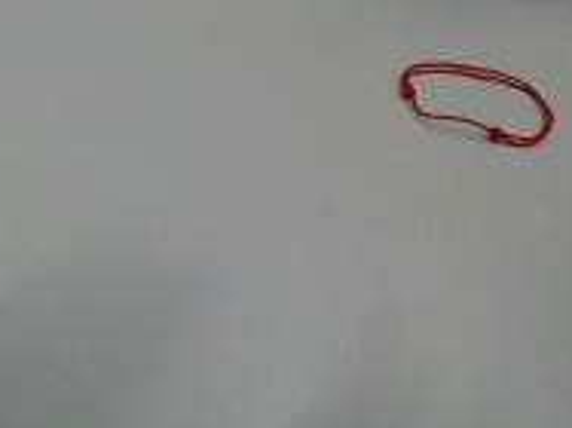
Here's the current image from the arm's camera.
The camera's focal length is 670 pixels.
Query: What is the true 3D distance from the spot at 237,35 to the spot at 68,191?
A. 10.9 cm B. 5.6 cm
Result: A. 10.9 cm
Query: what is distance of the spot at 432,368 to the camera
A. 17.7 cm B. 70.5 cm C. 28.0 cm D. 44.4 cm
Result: A. 17.7 cm
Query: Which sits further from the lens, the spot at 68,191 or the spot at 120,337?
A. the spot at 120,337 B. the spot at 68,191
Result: B. the spot at 68,191
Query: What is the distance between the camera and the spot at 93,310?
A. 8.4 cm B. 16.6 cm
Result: B. 16.6 cm
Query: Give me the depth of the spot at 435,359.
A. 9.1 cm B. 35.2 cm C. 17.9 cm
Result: C. 17.9 cm
